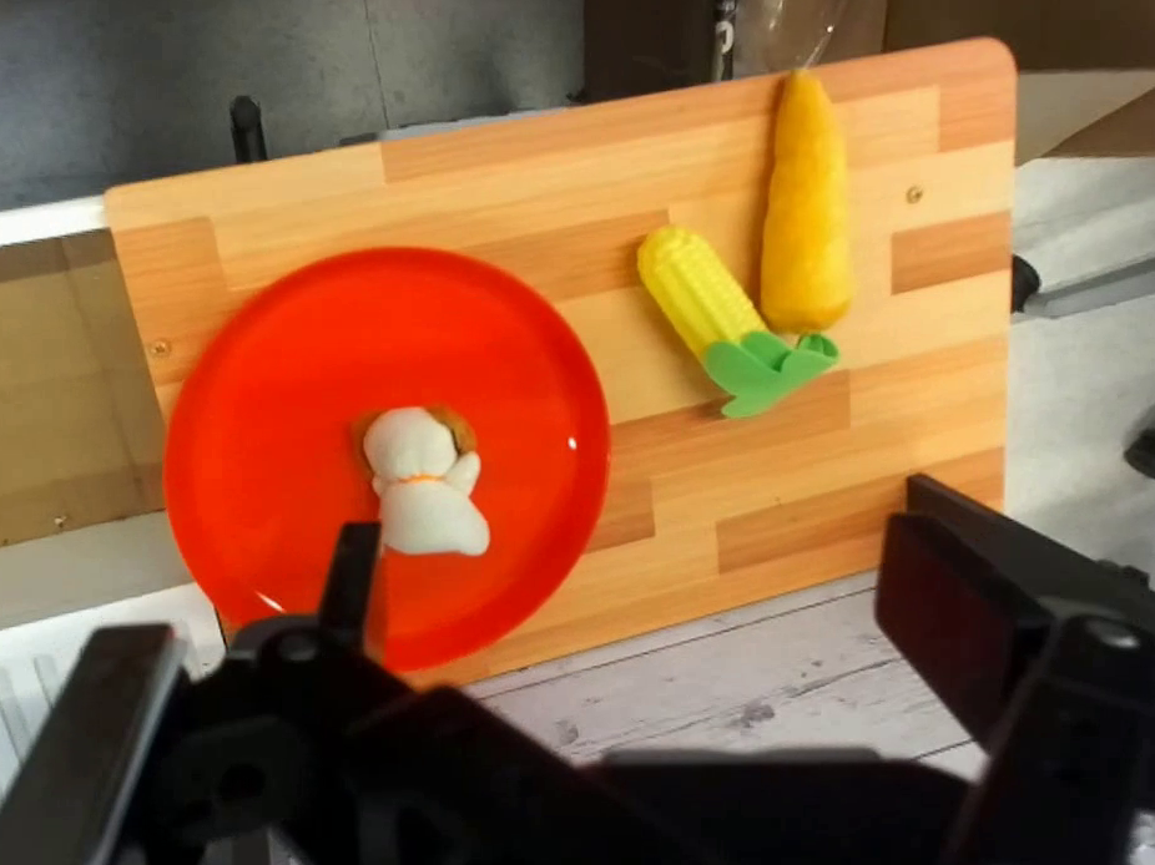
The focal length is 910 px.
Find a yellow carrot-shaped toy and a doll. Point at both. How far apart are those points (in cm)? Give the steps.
Yellow carrot-shaped toy: at (806, 207), depth ≈ 37.2 cm
Doll: at (427, 491), depth ≈ 35.4 cm
Difference across the image ≈ 19.1 cm
Depth difference = 37.2 - 35.4 = 1.8 cm
Distance = √(difference across the image² + depth difference²) = √(19.1² + 1.8²) = 19.2 cm
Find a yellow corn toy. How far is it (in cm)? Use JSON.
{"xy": [701, 294], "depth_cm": 36.9}
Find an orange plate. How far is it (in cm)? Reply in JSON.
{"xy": [282, 362], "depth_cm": 37.1}
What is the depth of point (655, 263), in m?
0.372
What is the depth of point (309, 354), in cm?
37.2
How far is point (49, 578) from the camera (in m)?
0.440
